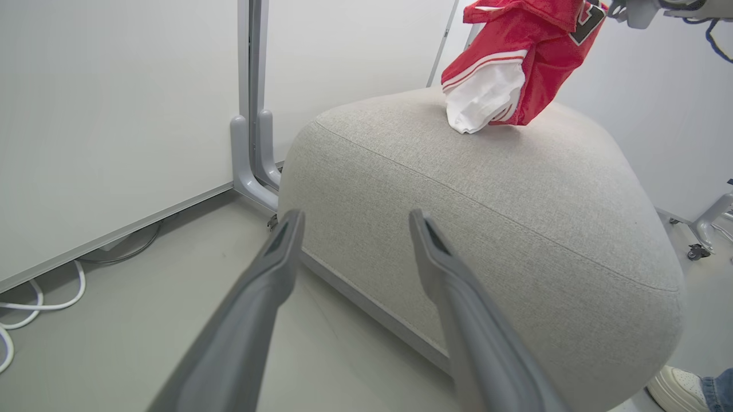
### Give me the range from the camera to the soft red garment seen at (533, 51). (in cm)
36.7

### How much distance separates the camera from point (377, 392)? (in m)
0.438

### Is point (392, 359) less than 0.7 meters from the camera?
yep

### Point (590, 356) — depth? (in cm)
27.1

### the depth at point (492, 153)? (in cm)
37.5

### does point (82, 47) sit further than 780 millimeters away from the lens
nope

